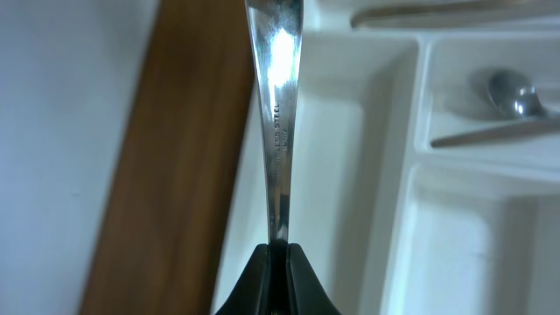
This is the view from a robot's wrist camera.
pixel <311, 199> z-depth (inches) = 9.7
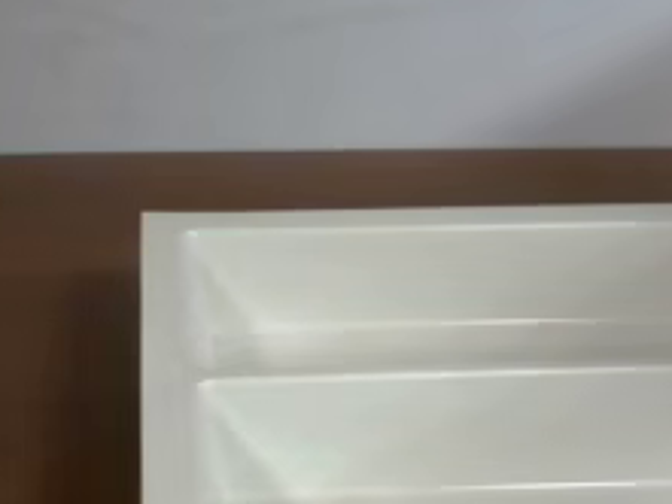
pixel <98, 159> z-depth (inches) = 24.0
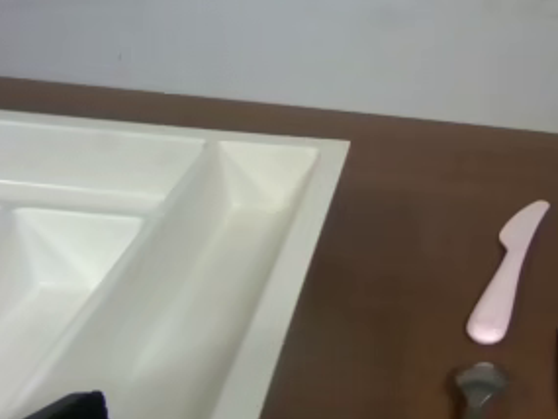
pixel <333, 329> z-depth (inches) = 14.1
